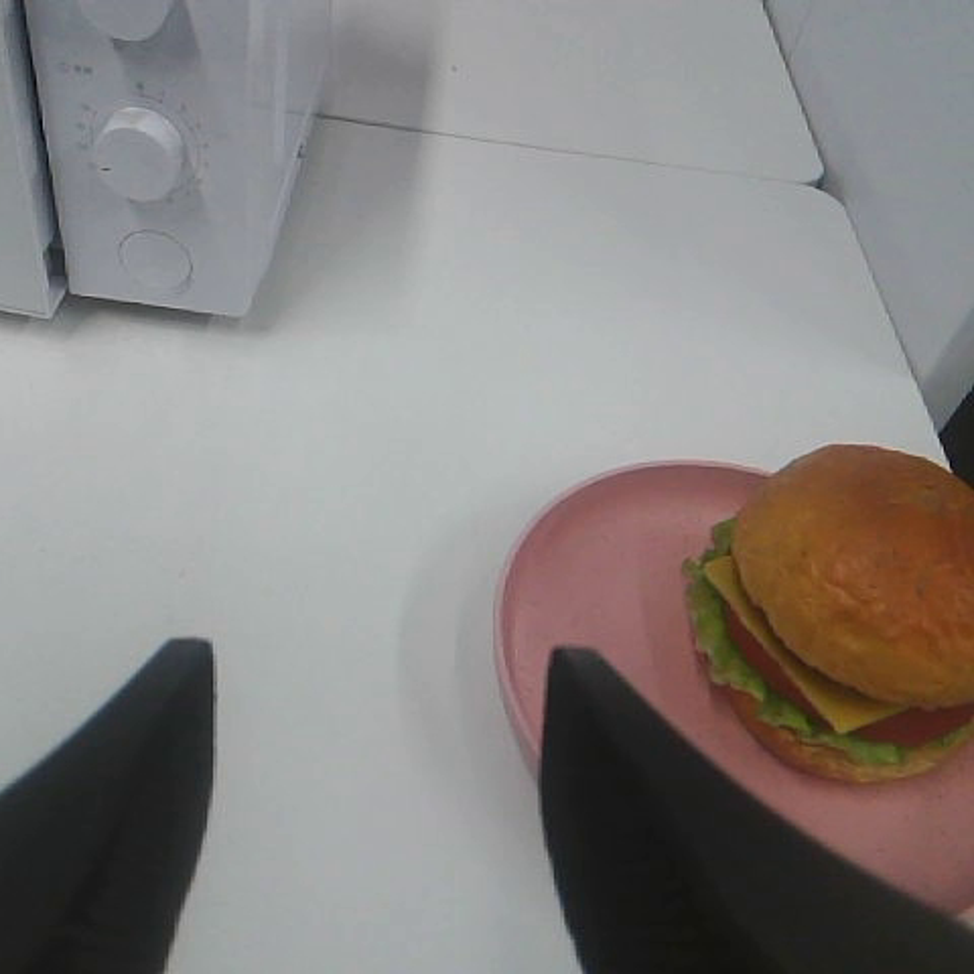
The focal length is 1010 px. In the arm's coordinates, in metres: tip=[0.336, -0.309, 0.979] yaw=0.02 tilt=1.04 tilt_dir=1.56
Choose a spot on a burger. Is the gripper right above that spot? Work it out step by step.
Burger: pixel (867, 607)
Spot straight below the gripper: below the picture
Gap right in the picture ≈ 0.168 m
Gap up in the picture ≈ 0.116 m
Picture right, in the arm's axes = (cos(yaw), sin(yaw)) = (cos(0.02), sin(0.02)) = (1.000, 0.020)
Picture up, in the arm's axes = (-sin(yaw), cos(yaw)) = (-0.020, 1.000)
Move = gap right × picture right + gap up × picture up = 0.168 × (1.000, 0.020) + 0.116 × (-0.020, 1.000) = (0.166, 0.119) m
Goal = tip + move = (0.336, -0.309) + (0.166, 0.119) = (0.502, -0.190) m
Distance to move = √(0.166² + 0.119²) = 0.204 m
Lined up (within 0.02 m)? 0.204 ≥ 0.02, so no
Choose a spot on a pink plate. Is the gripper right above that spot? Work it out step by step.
Pink plate: pixel (603, 607)
Spot straight below the gripper: below the picture
Gap right in the picture ≈ 0.104 m
Gap up in the picture ≈ 0.156 m
Picture right, in the arm's axes = (cos(yaw), sin(yaw)) = (cos(0.02), sin(0.02)) = (1.000, 0.020)
Picture up, in the arm's axes = (-sin(yaw), cos(yaw)) = (-0.020, 1.000)
Move = gap right × picture right + gap up × picture up = 0.104 × (1.000, 0.020) + 0.156 × (-0.020, 1.000) = (0.101, 0.158) m
Goal = tip + move = (0.336, -0.309) + (0.101, 0.158) = (0.437, -0.151) m
Distance to move = √(0.101² + 0.158²) = 0.188 m
Lined up (within 0.02 m)? 0.188 ≥ 0.02, so no
